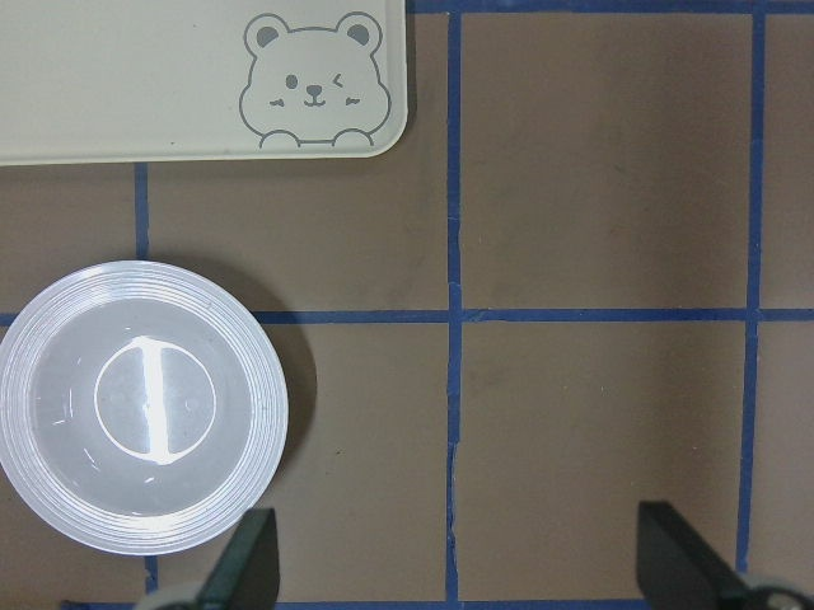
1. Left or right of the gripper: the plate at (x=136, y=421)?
left
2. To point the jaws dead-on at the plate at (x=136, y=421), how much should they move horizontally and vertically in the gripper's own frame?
23.0 cm left, 6.9 cm down
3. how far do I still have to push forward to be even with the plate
30.4 cm
